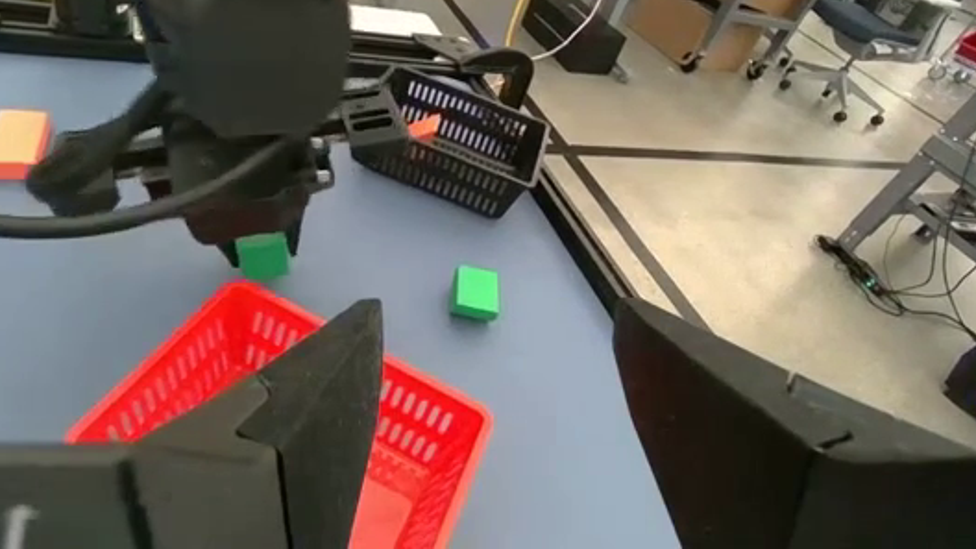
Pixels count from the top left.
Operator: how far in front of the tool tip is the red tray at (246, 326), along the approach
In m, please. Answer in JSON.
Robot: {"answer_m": 0.179}
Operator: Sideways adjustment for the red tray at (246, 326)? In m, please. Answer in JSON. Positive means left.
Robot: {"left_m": 0.113}
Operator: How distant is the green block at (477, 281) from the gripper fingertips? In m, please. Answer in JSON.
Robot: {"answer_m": 0.298}
